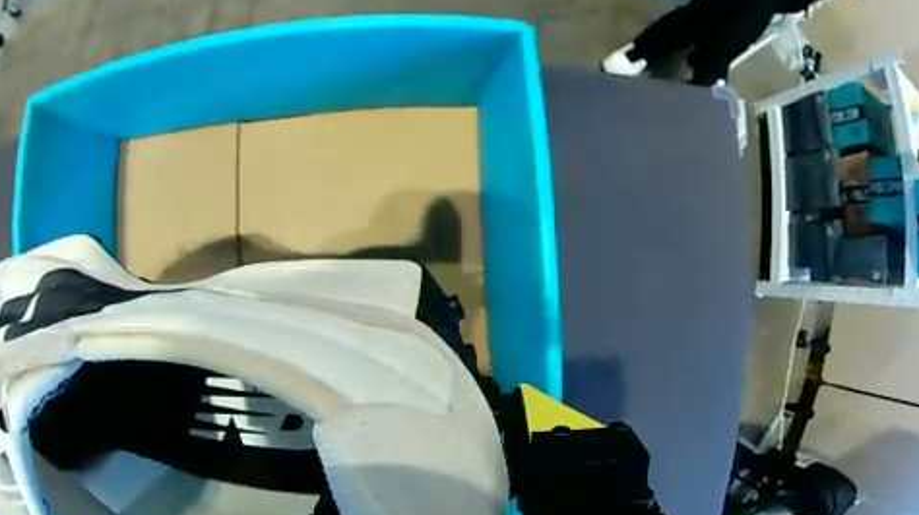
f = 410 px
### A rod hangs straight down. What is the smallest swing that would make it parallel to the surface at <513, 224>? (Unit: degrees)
1

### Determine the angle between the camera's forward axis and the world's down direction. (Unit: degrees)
8

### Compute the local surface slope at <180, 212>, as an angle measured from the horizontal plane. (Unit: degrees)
2

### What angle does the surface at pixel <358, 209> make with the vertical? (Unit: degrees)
89

